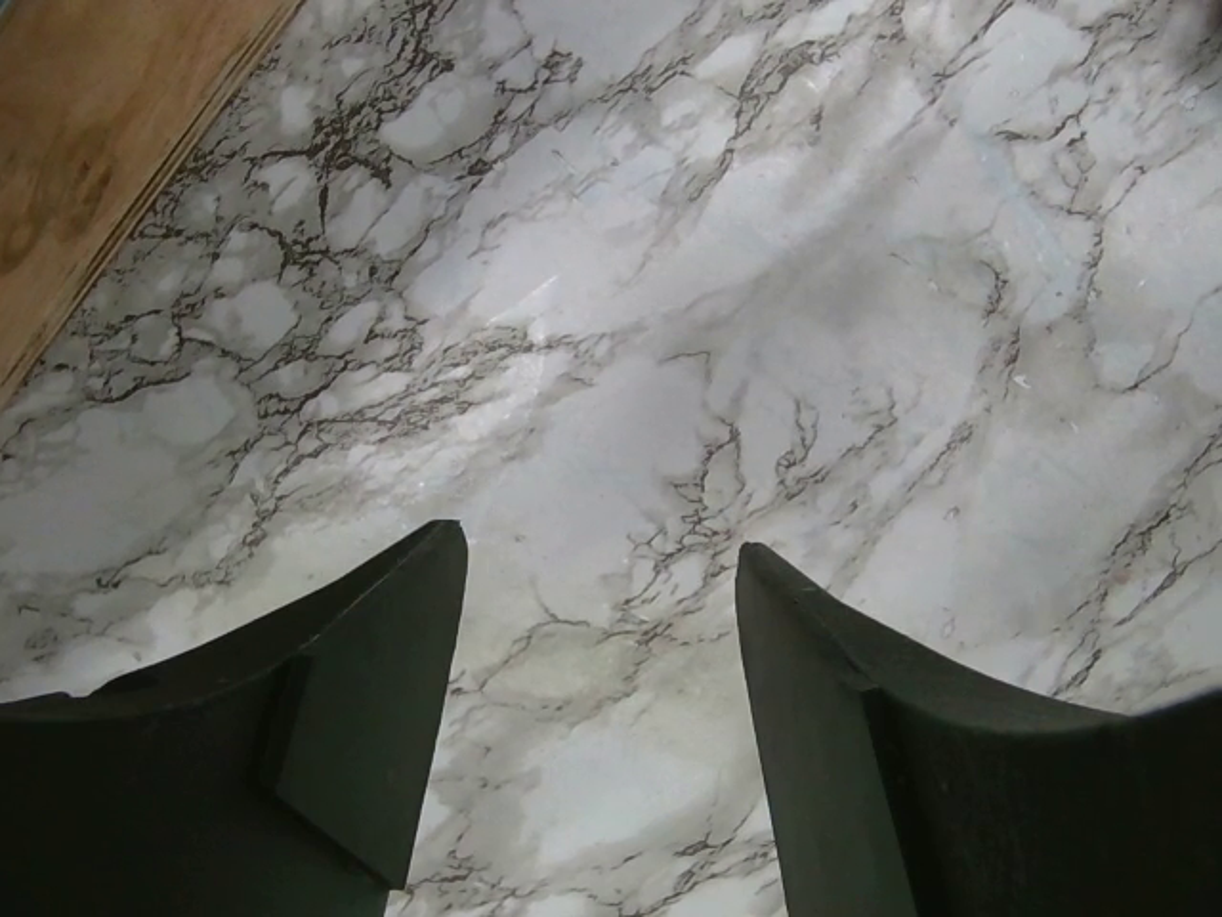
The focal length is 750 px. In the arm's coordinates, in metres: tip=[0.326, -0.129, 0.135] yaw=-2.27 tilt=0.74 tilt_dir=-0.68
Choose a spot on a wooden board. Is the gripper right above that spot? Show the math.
Wooden board: pixel (111, 85)
Where the gripper would land: (604, 477)
Offset right in the image ≈ -0.155 m
Offset up in the image ≈ 0.127 m
Image right, in the arm's axes = (cos(yaw), sin(yaw)) = (cos(-2.27), sin(-2.27)) = (-0.644, -0.765)
Image up, in the arm's axes = (-sin(yaw), cos(yaw)) = (0.765, -0.644)
Move = offset right × image right + offset up × image up = -0.155 × (-0.644, -0.765) + 0.127 × (0.765, -0.644) = (0.197, 0.037) m
New position = tip + move = (0.326, -0.129) + (0.197, 0.037) = (0.523, -0.092) m
Length of the move = √(0.197² + 0.037²) = 0.200 m
Lined up (within 0.02 m)? 0.200 ≥ 0.02, so no
